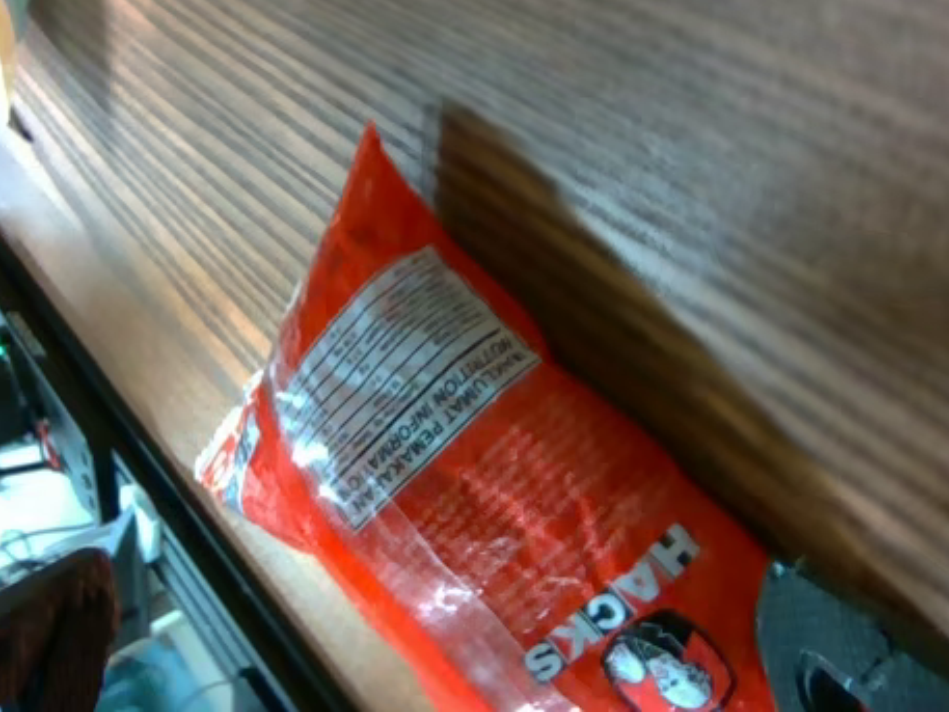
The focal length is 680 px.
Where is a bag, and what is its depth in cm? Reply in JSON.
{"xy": [464, 484], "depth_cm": 11.0}
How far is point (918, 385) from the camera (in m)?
0.088
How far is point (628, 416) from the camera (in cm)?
12.3
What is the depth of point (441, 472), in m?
0.111
